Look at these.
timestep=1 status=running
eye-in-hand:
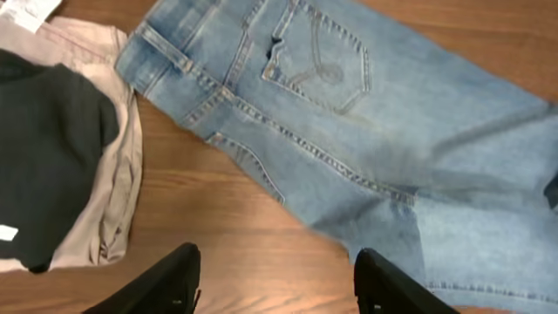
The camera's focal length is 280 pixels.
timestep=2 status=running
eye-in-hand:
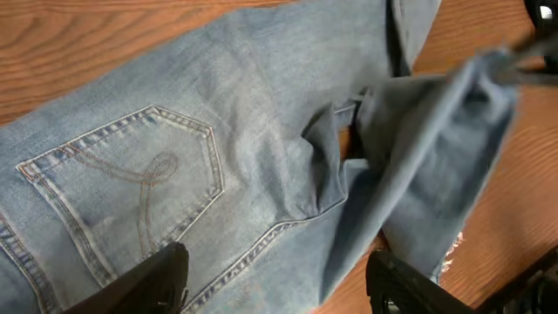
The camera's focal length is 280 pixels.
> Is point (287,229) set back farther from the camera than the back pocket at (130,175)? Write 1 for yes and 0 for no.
1
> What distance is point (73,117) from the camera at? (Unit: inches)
9.9 inches
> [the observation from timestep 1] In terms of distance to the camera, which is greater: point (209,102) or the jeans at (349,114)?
the jeans at (349,114)
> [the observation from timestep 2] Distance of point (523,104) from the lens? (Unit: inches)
20.3 inches
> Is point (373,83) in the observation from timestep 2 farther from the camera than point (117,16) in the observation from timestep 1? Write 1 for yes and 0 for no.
1
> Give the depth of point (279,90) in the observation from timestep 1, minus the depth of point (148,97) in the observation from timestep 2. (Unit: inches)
3.2 inches
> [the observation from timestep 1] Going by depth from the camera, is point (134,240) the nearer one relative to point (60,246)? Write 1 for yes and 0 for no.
0
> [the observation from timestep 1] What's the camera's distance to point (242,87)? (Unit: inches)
13.3 inches
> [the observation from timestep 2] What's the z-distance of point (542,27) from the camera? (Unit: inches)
22.0 inches
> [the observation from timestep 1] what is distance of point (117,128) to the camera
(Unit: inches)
11.3 inches
